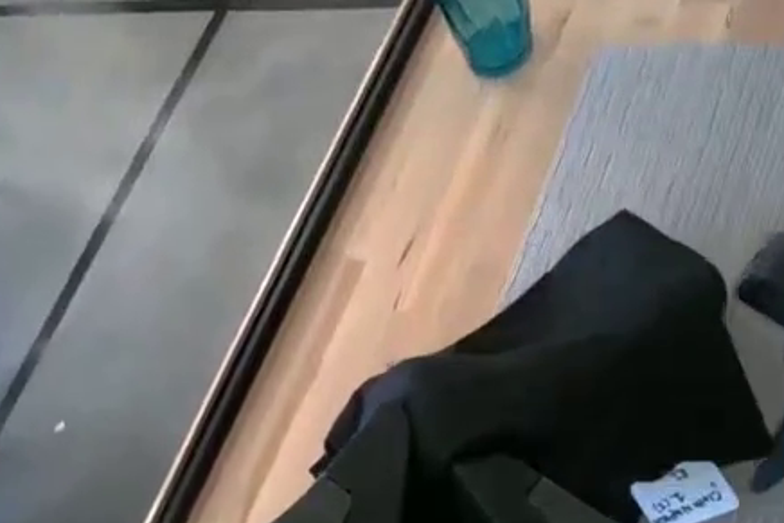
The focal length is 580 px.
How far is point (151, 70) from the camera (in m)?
2.36
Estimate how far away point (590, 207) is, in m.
0.46
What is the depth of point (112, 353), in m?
1.86
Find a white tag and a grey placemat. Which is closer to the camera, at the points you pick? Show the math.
White tag: at (687, 496), depth: about 35.8 cm
Grey placemat: at (743, 142), depth: about 42.6 cm
Comparison: 35.8 < 42.6
Closer: white tag
